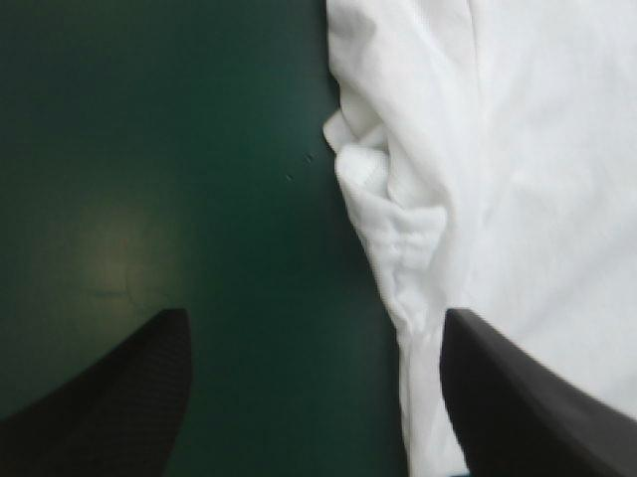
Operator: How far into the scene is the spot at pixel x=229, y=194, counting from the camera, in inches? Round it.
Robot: 9 in
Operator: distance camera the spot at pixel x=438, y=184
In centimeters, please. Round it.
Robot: 24 cm
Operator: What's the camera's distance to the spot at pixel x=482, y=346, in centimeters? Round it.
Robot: 10 cm
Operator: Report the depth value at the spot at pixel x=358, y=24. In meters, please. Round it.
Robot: 0.22 m
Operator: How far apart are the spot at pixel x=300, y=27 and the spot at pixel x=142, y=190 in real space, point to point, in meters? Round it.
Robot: 0.11 m
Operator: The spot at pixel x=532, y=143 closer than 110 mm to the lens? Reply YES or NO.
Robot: NO
